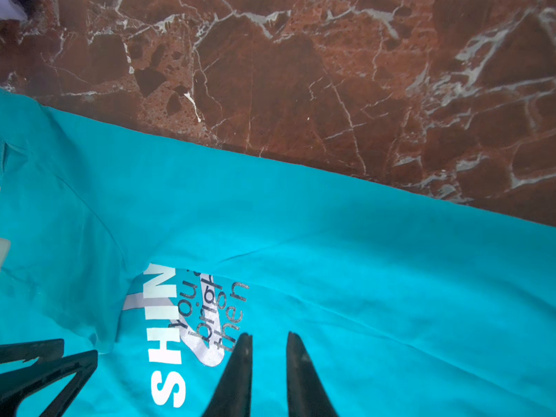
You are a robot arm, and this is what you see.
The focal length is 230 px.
* **pixel (130, 344) / pixel (474, 26) distance (metres):** 0.336
* **depth to pixel (117, 194) (metres):** 0.199
* **Euclidean pixel (21, 57)–pixel (272, 96) (metres):** 0.266
* **pixel (272, 96) camera distance (metres):** 0.178
* **pixel (474, 26) z distance from camera (metres):** 0.155
* **pixel (130, 344) depth from viewpoint (metres):** 0.196
* **more distant: pixel (333, 30) or pixel (21, 57):** pixel (21, 57)
* **depth of pixel (140, 306) (metres):** 0.195
